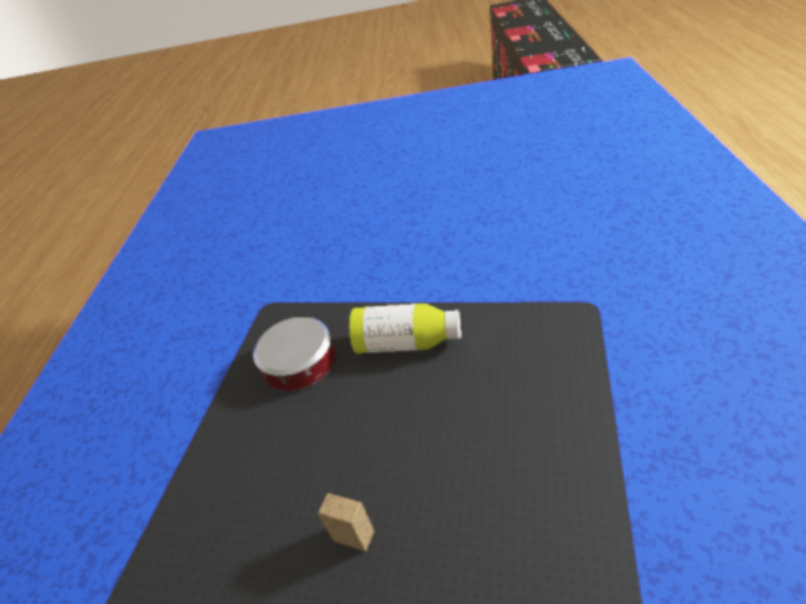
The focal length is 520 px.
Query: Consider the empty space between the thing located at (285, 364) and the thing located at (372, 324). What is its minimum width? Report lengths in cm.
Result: 2.5
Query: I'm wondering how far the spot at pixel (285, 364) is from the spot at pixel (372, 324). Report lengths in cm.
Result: 9.9
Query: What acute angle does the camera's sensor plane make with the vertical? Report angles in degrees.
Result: 42
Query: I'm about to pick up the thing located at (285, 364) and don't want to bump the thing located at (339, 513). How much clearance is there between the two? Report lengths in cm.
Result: 15.6
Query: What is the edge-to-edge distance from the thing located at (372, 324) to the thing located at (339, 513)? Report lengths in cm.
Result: 17.9
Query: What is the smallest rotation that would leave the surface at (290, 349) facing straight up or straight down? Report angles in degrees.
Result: 0
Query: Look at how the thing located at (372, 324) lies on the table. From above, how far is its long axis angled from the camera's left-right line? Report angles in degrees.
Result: 4
